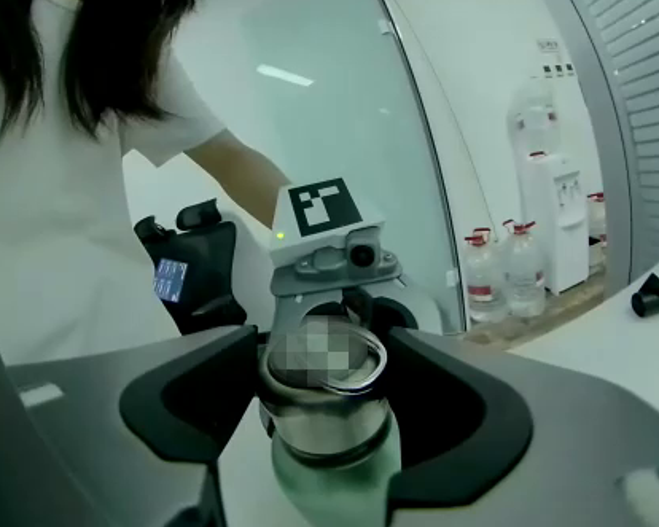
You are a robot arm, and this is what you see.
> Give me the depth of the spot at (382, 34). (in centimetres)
It's roughly 86.6 cm from the lens.
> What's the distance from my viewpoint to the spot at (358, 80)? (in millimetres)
It's 977 mm away.
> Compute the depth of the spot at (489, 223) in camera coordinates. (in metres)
1.340 m.
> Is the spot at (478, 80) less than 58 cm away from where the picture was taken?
No.
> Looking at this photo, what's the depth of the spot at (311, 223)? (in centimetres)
About 18.3 cm.
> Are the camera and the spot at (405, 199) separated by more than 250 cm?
No.
